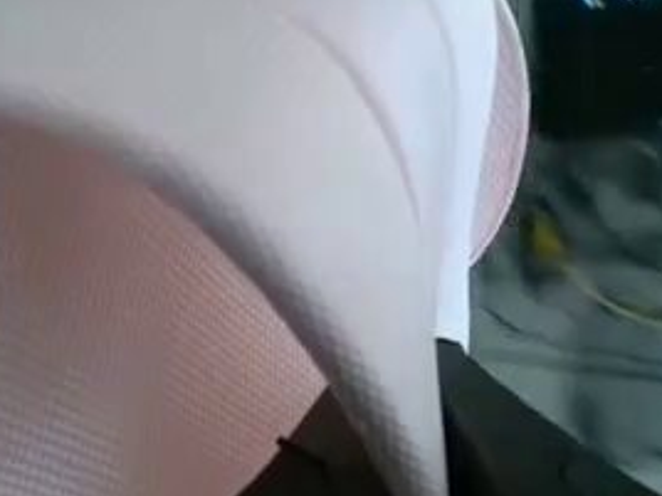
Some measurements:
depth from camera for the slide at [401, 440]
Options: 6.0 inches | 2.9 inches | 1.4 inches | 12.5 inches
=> 2.9 inches
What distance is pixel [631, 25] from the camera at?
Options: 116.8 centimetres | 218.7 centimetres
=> 218.7 centimetres
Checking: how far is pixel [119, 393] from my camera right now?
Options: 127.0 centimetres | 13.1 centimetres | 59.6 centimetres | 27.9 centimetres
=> 13.1 centimetres
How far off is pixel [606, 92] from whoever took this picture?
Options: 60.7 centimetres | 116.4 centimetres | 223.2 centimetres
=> 223.2 centimetres
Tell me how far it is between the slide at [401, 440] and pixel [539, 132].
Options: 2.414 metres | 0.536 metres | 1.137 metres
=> 2.414 metres
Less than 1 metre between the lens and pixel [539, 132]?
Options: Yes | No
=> No
